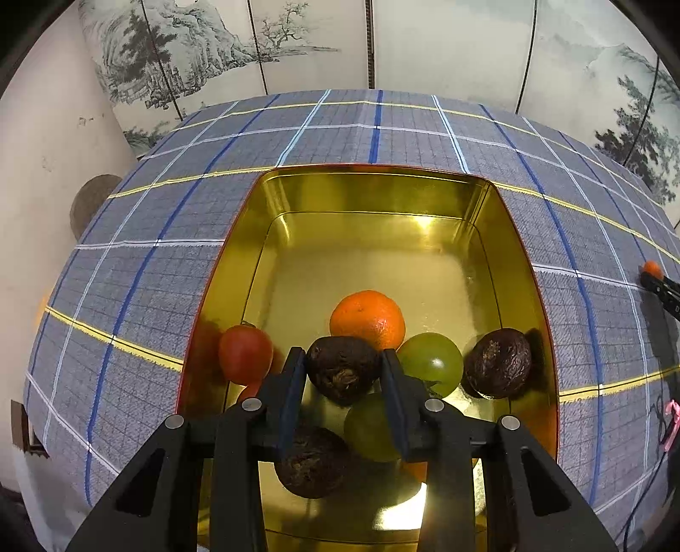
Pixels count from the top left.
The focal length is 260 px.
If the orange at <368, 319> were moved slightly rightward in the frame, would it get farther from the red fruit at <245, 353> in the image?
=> Yes
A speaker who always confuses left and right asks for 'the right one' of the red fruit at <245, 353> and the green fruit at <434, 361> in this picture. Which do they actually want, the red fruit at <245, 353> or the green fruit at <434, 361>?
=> The red fruit
